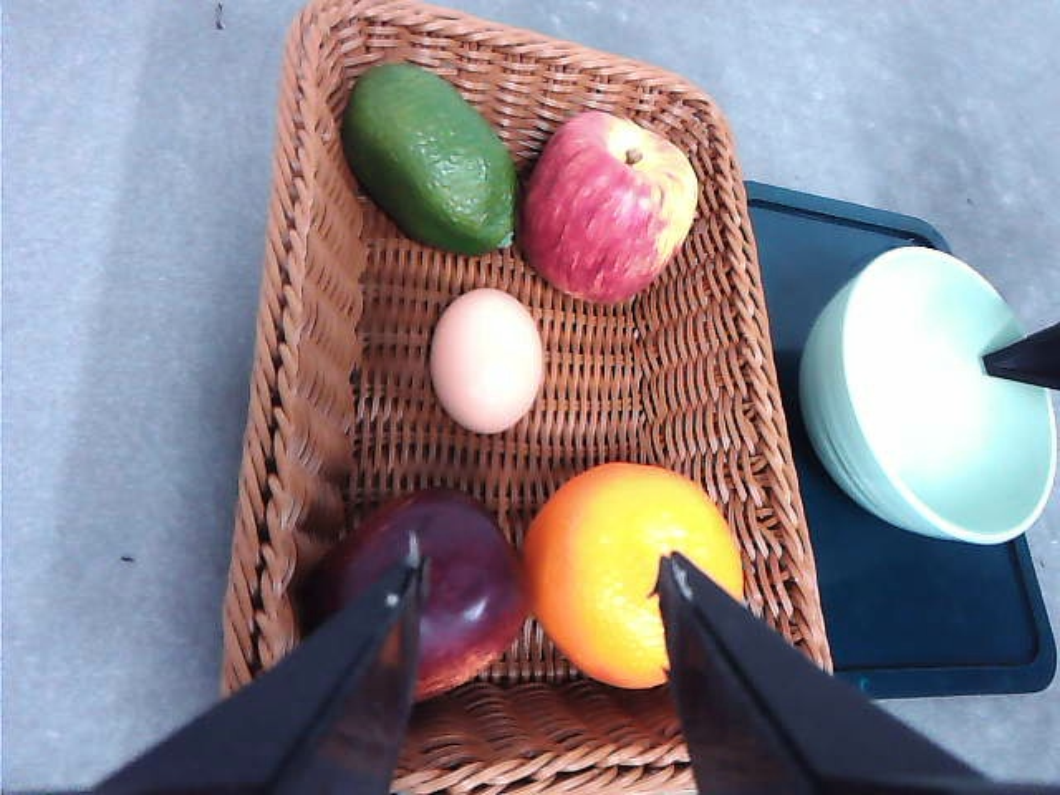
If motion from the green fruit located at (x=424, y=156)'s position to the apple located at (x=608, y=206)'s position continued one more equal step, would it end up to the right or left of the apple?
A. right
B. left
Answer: A
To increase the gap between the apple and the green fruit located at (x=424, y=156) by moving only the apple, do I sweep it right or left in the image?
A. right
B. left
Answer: A
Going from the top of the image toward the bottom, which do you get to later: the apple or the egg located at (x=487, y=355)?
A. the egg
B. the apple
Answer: A
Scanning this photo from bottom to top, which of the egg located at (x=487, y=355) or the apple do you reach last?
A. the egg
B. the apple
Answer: B
